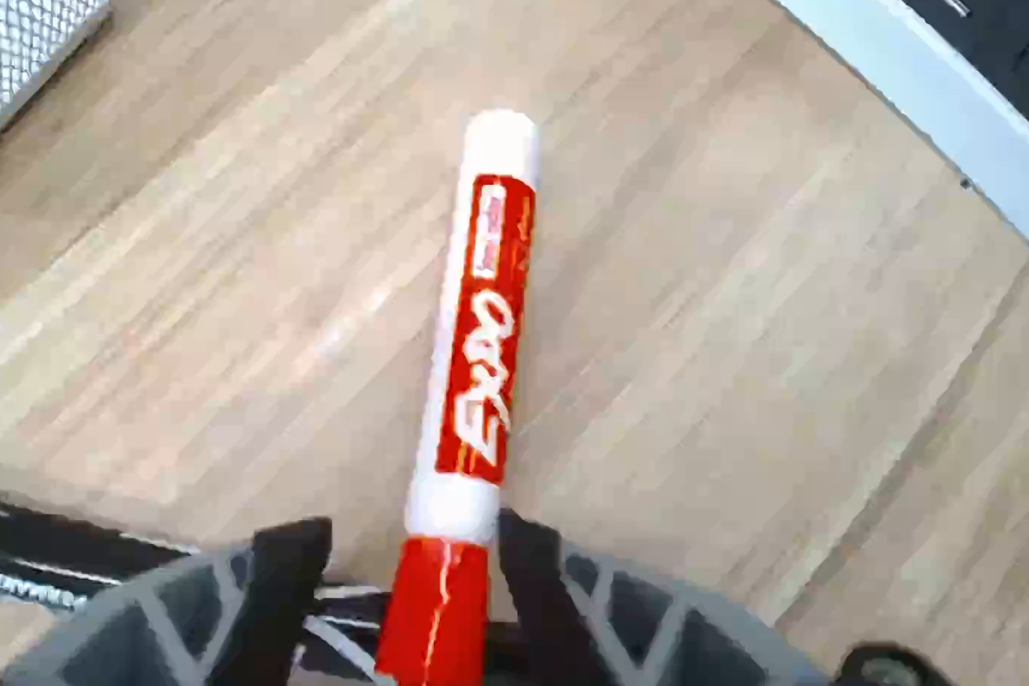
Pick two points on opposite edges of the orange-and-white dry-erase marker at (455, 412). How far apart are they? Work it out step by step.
True size ≈ 1.6 cm
Edge pixels: (424, 409), (510, 418)
Size in the image = √((510 − 424)² + (418 − 409)²) = 86 px
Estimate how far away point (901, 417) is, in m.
0.163
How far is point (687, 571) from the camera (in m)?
0.152
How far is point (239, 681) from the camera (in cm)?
8.1
